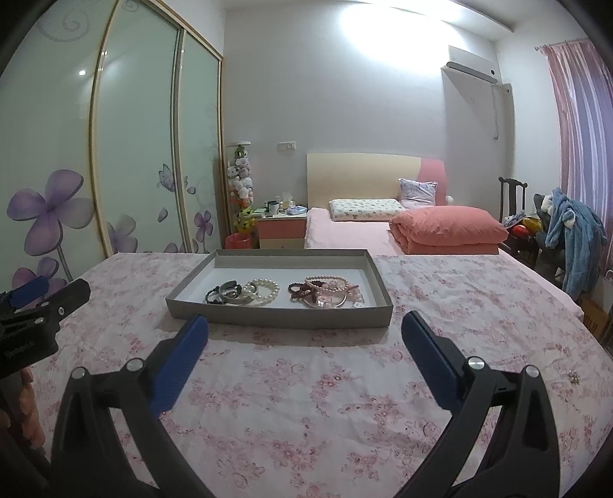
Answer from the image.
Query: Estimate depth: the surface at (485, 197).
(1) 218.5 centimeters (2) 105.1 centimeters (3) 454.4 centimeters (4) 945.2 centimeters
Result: (1) 218.5 centimeters
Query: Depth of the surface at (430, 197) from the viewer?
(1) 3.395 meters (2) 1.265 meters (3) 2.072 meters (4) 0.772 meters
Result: (3) 2.072 meters
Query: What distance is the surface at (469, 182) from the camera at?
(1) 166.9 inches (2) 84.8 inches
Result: (2) 84.8 inches
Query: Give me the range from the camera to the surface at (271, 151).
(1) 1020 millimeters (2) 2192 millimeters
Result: (2) 2192 millimeters
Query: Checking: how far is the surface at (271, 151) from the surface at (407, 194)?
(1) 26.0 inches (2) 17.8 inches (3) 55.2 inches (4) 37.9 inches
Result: (3) 55.2 inches
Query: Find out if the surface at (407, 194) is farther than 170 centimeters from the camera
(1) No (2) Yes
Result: (2) Yes
